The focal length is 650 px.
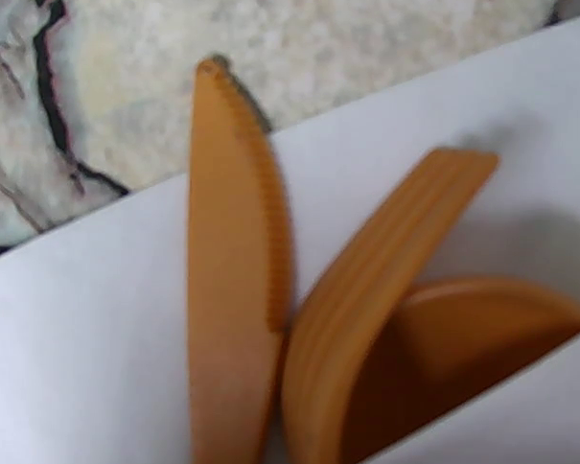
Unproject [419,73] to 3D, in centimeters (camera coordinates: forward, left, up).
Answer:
(8.4, -1.7, 2.1)

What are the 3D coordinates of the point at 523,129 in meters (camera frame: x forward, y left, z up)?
(0.080, -0.031, 0.014)

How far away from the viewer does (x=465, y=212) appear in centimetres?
8.1

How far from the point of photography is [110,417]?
90 mm

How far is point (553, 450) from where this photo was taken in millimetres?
63

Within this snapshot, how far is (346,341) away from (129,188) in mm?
39

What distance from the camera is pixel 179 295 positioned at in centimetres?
8.8

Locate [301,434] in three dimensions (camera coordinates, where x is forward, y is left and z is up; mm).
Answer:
(74, -1, -24)

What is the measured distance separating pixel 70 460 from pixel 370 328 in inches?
2.13

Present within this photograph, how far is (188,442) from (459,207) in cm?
5.0

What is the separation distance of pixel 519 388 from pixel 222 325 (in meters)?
0.040

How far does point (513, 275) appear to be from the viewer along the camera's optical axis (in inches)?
3.14

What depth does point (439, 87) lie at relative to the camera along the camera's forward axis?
83 mm

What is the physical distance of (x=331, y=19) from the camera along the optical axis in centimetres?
8.5

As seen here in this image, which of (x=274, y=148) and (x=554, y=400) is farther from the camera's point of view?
(x=274, y=148)

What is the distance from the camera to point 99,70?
8.9 centimetres

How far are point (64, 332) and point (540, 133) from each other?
2.85 inches

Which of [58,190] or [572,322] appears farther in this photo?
[58,190]

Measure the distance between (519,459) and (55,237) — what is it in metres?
0.069

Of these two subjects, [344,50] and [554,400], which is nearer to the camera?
[554,400]

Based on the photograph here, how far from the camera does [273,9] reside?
86 millimetres
